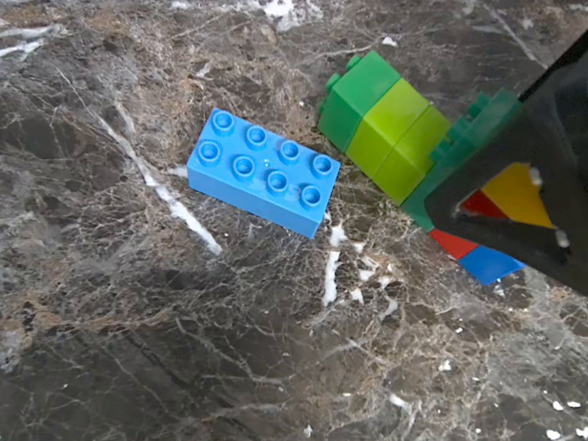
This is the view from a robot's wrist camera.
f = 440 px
How long would the blue brick @ (249, 167) be if I held it up to a ruler?
[a] 2 cm
[b] 3 cm
[c] 6 cm
[d] 12 cm
Answer: c
Give me the width of the blue brick @ (249, 167), please.
[a] 4 cm
[b] 5 cm
Answer: a
